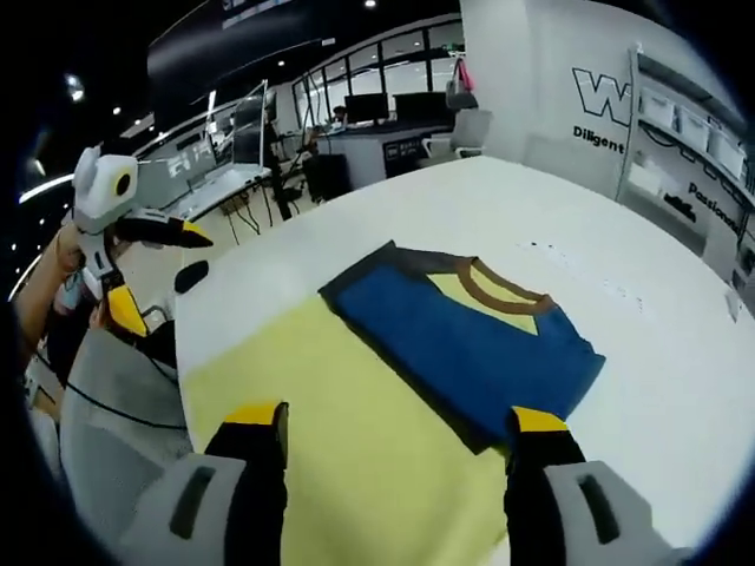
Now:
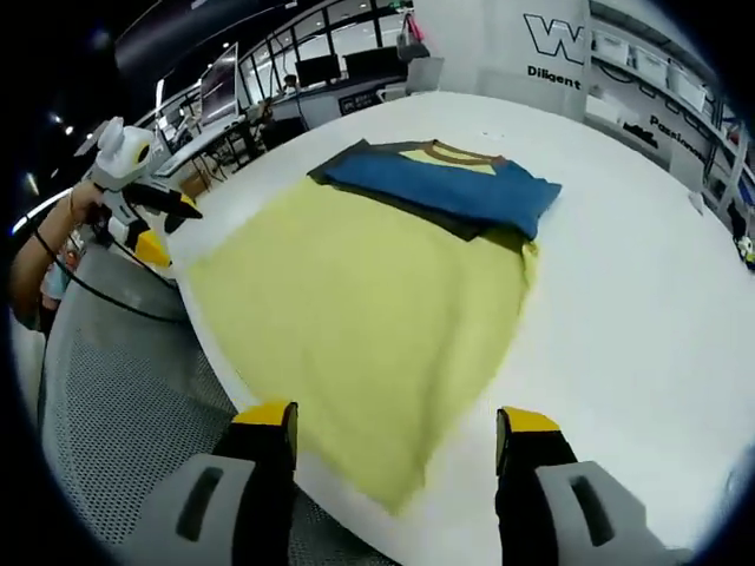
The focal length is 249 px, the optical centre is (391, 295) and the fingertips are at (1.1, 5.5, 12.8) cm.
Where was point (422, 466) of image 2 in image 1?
out of view
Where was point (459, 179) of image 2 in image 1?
[491, 343]
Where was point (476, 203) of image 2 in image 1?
[501, 393]
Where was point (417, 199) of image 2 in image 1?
[432, 379]
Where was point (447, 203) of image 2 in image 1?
[467, 390]
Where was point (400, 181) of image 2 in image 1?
[420, 336]
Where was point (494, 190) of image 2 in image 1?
[529, 368]
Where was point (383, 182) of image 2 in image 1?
[401, 335]
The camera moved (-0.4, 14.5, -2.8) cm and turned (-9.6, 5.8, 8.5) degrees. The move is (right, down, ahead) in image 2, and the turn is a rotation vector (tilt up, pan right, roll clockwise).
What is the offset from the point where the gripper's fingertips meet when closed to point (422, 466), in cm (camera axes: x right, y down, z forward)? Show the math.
In image 1: out of view, so can't triangulate
Depth ≈ 12.0 cm
Right of the camera ≈ 1.8 cm
Down from the camera ≈ 10.0 cm
Offset = (right, down, depth) − fingertips = (1.8, 10.0, 12.0) − (1.1, 5.5, 12.8) = (0.7, 4.5, -0.8) cm
Would closing now pinch that exact spot? no
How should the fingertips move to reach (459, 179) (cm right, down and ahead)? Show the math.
In image 1: (491, 343)
Lens distortion: too large to triangulate
Depth ≈ 28.4 cm
Right of the camera ≈ 8.6 cm
Down from the camera ≈ -14.7 cm
Offset = (right, down, depth) − fingertips = (8.6, -14.7, 28.4) − (1.1, 5.5, 12.8) = (7.5, -20.2, 15.6) cm
Would closing now pinch that exact spot? no
